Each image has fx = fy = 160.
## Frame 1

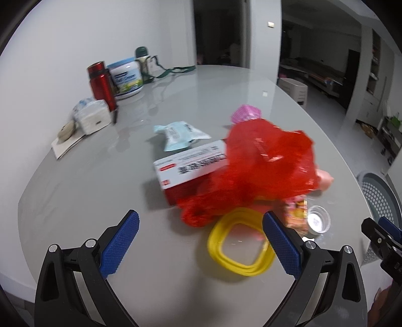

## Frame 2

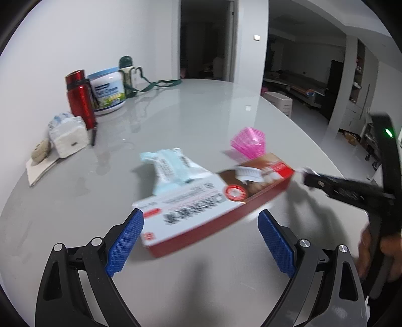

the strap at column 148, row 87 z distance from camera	0.60m
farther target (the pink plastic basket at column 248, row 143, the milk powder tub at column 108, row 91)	the milk powder tub
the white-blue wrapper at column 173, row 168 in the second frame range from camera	0.19m
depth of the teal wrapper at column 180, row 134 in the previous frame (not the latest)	0.24m
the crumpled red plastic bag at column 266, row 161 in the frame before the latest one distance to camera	0.11m
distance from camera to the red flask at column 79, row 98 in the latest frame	0.30m
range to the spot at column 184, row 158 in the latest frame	0.20m
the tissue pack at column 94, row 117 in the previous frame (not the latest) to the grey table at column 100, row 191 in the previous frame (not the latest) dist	0.24m
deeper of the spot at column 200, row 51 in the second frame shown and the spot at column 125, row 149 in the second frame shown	the spot at column 200, row 51 in the second frame shown
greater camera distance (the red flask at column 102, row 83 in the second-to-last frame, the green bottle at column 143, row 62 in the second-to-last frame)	the green bottle
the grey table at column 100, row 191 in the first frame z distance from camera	0.22m
